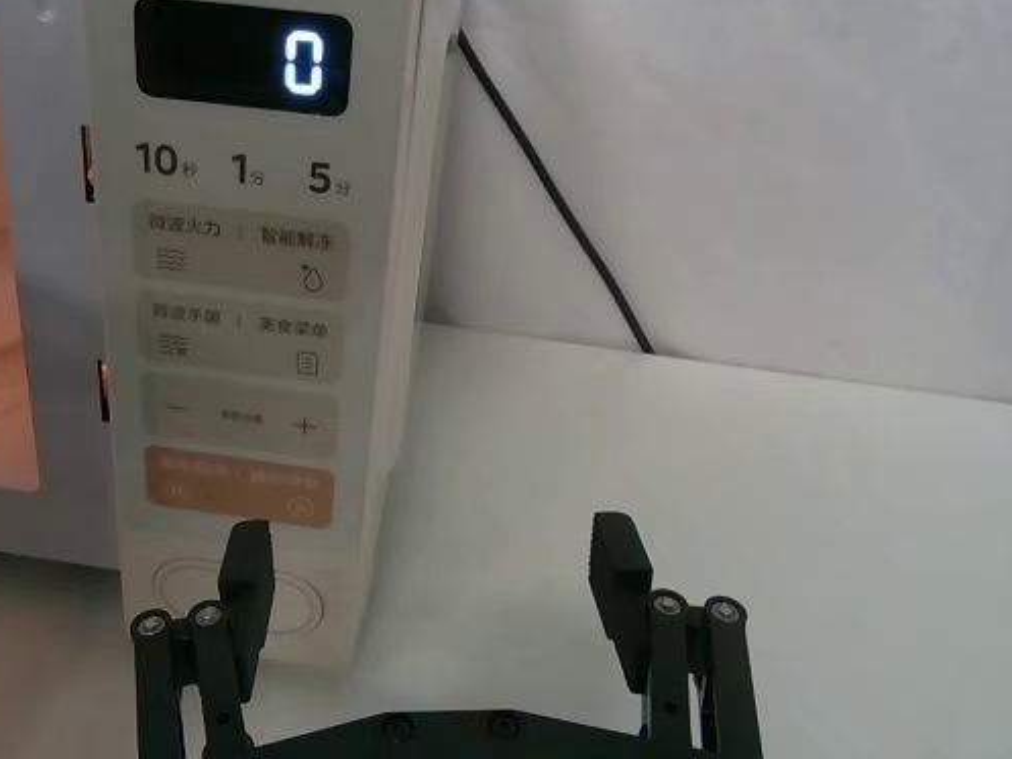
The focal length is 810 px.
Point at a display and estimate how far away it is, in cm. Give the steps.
Location: (202, 51)
Opposite edges: (135, 45), (348, 67)
Size in the image = √((348 − 135)² + (67 − 45)²) = 214 px
Real size ≈ 5.2 cm
Depth = focal length × real size ÷ size in the image = 810 × 5.2 ÷ 214 = 19.7 cm
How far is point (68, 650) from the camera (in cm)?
29.1
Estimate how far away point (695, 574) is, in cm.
35.6
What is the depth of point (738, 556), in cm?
36.8
